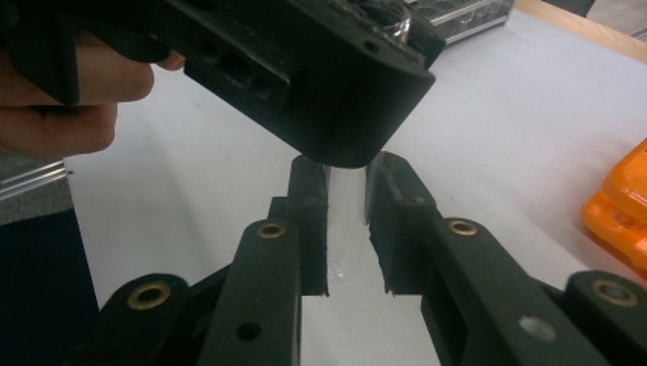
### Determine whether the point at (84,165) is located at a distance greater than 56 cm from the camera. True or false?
false

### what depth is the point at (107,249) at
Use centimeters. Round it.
roughly 20 cm

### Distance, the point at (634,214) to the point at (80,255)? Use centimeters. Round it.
roughly 34 cm

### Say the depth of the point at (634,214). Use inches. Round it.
roughly 7 in

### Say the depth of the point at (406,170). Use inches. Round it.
roughly 4 in

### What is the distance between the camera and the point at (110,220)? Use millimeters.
roughly 210 mm

